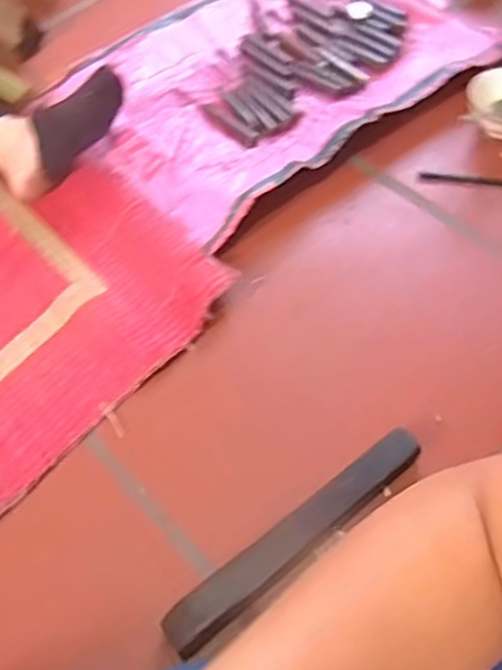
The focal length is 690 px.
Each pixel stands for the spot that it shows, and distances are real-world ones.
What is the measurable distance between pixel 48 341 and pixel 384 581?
0.64 metres

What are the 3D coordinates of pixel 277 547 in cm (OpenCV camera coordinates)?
(2.7, 20.8, 68.6)

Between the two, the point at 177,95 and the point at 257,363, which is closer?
the point at 257,363

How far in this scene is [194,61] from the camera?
1075mm

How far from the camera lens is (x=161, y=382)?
801 millimetres

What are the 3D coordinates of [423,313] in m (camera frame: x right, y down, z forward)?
(0.214, -0.028, 0.840)

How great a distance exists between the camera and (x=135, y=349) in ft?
2.70

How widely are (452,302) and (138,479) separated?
42.4cm

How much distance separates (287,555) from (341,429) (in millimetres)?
198

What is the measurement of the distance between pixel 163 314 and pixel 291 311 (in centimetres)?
15.9

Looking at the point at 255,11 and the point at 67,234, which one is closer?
the point at 67,234

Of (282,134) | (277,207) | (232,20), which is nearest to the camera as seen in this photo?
(277,207)

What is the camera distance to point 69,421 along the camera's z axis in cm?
79.0

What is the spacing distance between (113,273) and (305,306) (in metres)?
0.25

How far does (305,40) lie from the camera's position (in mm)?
1072

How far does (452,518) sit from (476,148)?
2.478 ft

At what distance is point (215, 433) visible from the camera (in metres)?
0.81

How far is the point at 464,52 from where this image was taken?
3.193ft

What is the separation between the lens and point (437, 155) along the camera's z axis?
954mm

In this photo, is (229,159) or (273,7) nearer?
(229,159)

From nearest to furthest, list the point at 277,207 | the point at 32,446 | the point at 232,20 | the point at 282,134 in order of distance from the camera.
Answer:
the point at 32,446
the point at 277,207
the point at 282,134
the point at 232,20

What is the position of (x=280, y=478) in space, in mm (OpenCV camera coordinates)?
(36, 169, 823)

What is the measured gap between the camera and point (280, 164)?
92.8 centimetres
